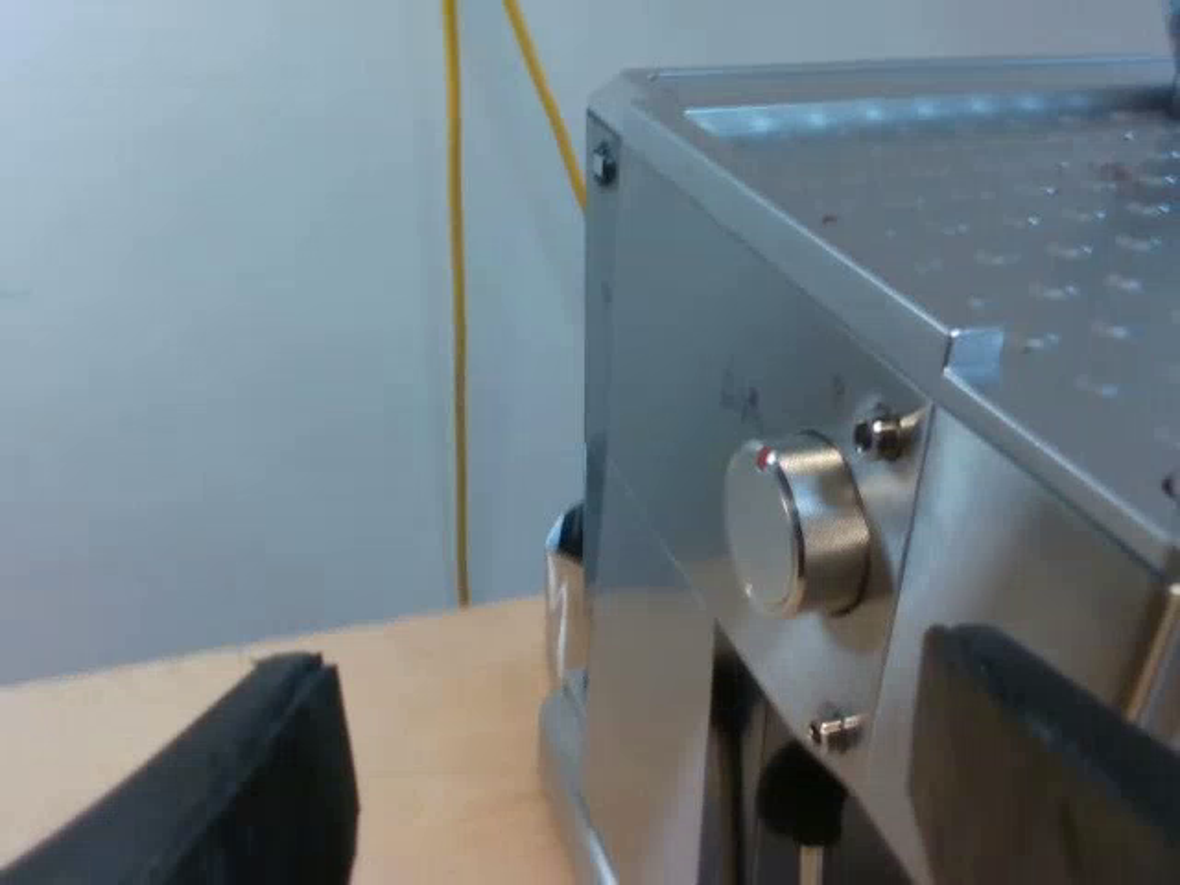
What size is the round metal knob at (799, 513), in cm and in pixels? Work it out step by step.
Real size ≈ 3.4 cm
Endpoints: (799, 443), (799, 611)
Apparent size = 611 - 443 = 168 px
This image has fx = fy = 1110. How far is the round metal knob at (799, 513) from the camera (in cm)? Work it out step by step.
Distance from the camera = focal length * real size / apparent size = 1110 * 3.4 / 168 = 22.5 cm
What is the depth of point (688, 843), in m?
0.336
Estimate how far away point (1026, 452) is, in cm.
16.9
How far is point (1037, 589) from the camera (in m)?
0.171
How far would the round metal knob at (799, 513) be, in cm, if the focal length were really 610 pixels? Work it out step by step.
Distance from the camera = focal length * real size / apparent size = 610 * 3.4 / 168 = 12.3 cm
